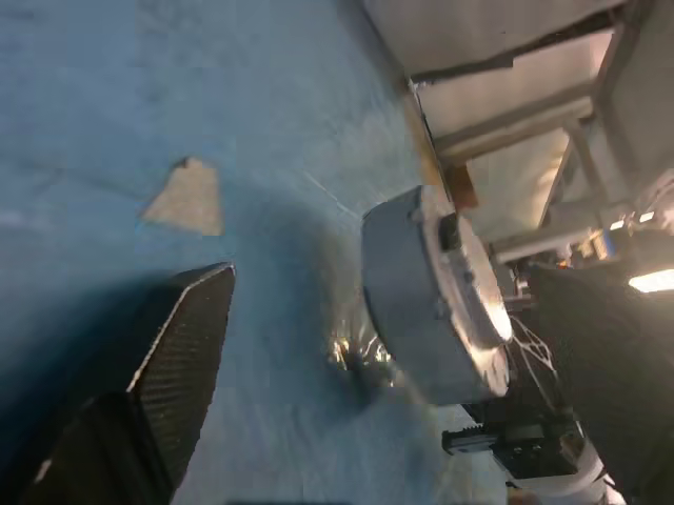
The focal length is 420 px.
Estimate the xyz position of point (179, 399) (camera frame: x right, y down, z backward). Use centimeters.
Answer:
(-2.7, 2.4, -6.9)

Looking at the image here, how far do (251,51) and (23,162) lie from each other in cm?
14.6

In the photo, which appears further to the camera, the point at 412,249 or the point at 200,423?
the point at 412,249

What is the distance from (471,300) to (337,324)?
66 millimetres

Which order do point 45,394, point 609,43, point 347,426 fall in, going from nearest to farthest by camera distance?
1. point 45,394
2. point 347,426
3. point 609,43

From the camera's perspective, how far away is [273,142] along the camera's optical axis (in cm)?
19.0

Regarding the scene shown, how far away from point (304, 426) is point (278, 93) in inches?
6.41

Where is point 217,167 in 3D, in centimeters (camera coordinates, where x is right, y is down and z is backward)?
(-4.1, -3.0, -14.1)

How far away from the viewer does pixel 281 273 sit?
15.8 cm

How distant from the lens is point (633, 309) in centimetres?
7.4

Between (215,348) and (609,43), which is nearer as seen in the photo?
(215,348)

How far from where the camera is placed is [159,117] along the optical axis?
0.122 m

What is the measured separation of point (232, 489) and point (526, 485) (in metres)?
0.204

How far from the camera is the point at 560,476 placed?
22.2 centimetres

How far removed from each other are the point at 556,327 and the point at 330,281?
0.120 m

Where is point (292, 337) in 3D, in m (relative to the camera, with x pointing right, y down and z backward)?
(-0.016, 0.030, -0.149)

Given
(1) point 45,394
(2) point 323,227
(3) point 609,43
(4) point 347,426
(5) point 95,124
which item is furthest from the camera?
(3) point 609,43

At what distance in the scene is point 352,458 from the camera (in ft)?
0.537

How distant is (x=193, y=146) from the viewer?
132mm

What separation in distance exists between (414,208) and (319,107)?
149mm

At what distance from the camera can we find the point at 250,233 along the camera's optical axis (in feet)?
0.480

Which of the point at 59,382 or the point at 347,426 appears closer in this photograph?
the point at 59,382

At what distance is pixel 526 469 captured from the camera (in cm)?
22.2
